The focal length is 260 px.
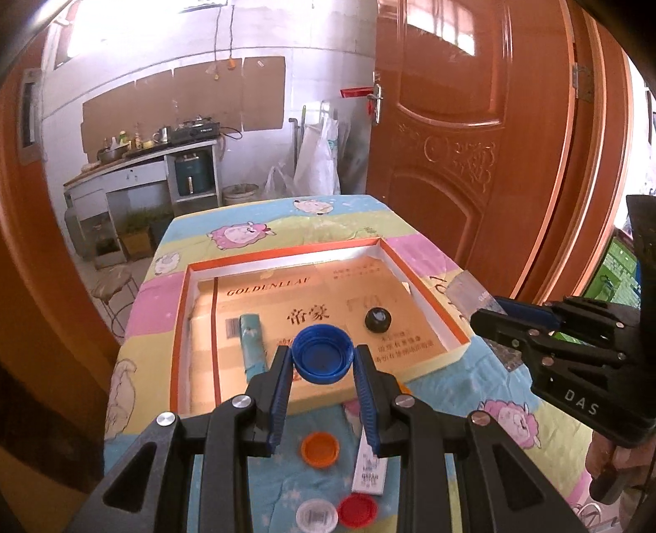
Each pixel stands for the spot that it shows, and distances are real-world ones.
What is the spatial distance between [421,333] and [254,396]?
0.251 meters

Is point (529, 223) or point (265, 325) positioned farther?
point (529, 223)

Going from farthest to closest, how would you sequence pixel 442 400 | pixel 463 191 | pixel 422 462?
1. pixel 463 191
2. pixel 442 400
3. pixel 422 462

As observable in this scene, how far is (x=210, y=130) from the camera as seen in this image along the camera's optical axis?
1.267 metres

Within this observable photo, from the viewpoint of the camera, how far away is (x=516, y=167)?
17.93 inches

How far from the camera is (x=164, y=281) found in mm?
340

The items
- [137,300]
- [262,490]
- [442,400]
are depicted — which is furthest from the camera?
[137,300]

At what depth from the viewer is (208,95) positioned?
1.486m

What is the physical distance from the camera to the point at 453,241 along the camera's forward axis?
72.9 centimetres

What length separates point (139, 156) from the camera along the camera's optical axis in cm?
115.5

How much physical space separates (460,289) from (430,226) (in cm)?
72.1

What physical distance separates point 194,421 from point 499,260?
716 millimetres

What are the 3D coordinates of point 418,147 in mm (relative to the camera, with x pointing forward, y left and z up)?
(780, -313, 418)

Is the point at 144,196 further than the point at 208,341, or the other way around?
the point at 144,196

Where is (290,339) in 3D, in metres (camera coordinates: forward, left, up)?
(0.263, 0.040, -0.078)

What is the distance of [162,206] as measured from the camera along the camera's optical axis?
5.229ft

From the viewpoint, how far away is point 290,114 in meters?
1.814

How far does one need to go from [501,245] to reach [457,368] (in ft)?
1.552

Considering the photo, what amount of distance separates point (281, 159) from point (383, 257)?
184.2 cm

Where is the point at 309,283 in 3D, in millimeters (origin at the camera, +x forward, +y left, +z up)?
(342, 25, -23)

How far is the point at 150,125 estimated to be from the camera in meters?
1.418

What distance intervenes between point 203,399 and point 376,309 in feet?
0.693

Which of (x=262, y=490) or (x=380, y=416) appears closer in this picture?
(x=380, y=416)
